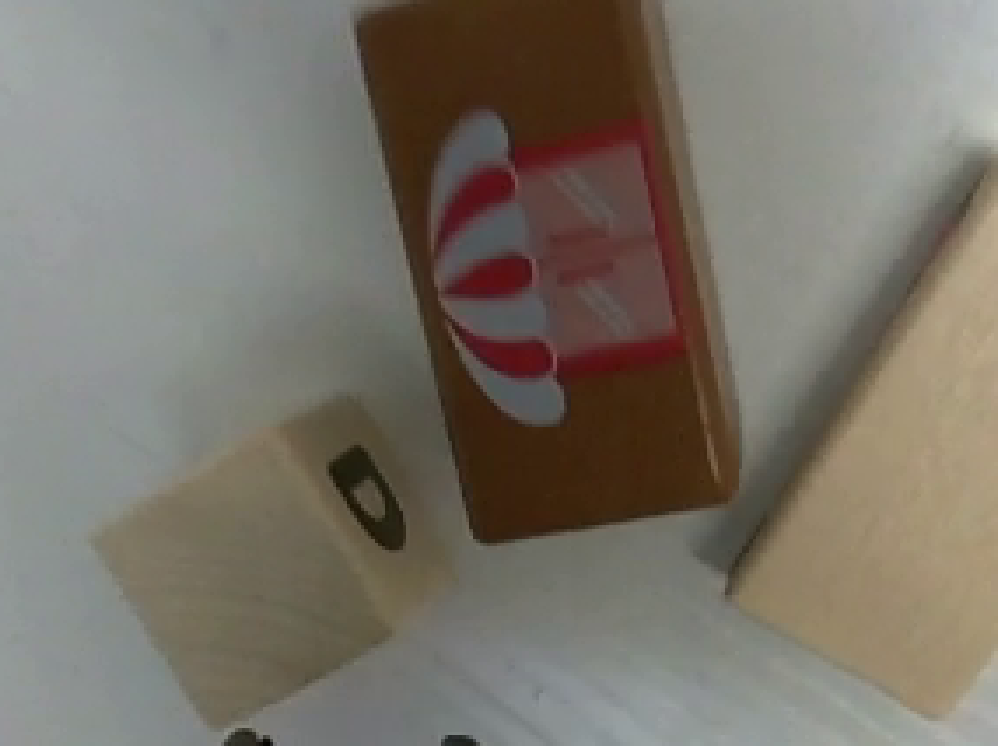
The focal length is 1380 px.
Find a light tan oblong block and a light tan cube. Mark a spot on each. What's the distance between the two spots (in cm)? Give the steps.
Light tan oblong block: pixel (996, 432), depth ≈ 15.2 cm
Light tan cube: pixel (271, 551), depth ≈ 16.3 cm
Offset in the image plane ≈ 8.2 cm
Depth offset = 16.3 − 15.2 = 1.1 cm
Straight-line distance = √(offset in the image plane² + depth offset²) = √(8.2² + 1.1²) = 8.3 cm
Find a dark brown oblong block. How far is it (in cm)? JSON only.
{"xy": [548, 232], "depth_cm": 14.2}
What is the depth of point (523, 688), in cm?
18.8
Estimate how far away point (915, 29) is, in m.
0.155
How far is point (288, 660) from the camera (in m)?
0.166
